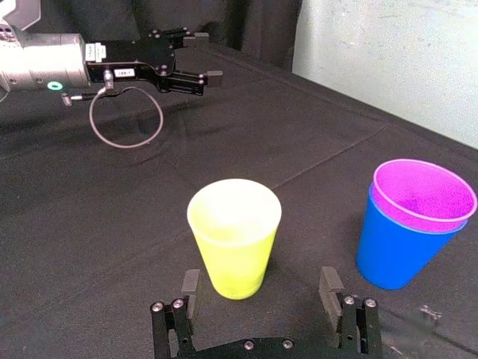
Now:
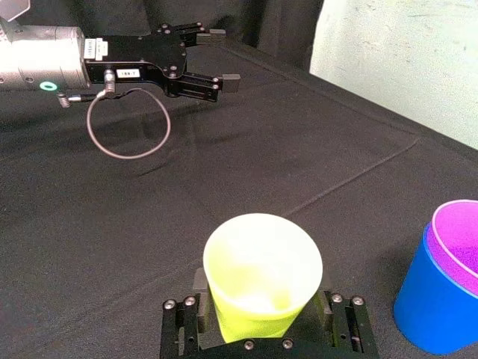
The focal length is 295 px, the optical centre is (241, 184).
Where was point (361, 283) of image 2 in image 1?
[330, 240]
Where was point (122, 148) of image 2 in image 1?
[120, 141]
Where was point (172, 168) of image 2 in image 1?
[165, 157]
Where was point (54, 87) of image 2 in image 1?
[59, 86]
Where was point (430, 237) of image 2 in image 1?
[373, 188]
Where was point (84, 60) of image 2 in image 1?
[86, 62]
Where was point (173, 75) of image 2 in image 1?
[164, 72]
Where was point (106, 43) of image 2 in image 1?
[104, 46]
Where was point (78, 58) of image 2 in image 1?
[80, 60]
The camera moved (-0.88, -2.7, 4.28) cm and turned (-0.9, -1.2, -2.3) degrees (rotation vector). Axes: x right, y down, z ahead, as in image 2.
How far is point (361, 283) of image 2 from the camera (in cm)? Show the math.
In image 1: (330, 240)
Lens distortion: small
Without the rotation = (330, 240) rotated by (0.9, 1.2, 2.3) degrees = (334, 239)
Disparity in y = 239 - 283 = -44 px
Pixels from centre = 239 - 184 = 55 px
Depth = (focal length * move down - pixels from centre * move ahead) / disparity = (295 * (-2.7) - 55 * 4.28) / (-44) = (-796.5 - 235.4) / (-44) = -1031.9 / (-44) = 23.5 cm
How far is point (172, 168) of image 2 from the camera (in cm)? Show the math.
In image 1: (165, 157)
Lens distortion: small
Without the rotation = (165, 157) rotated by (0.9, 1.2, 2.3) degrees = (173, 150)
Disparity in y = 150 - 168 = -18 px
Pixels from centre = 150 - 184 = -34 px
Depth = (focal length * move down - pixels from centre * move ahead) / disparity = (295 * (-2.7) - (-34) * 4.28) / (-18) = (-796.5 - (-145.52)) / (-18) = -650.98 / (-18) = 36.2 cm
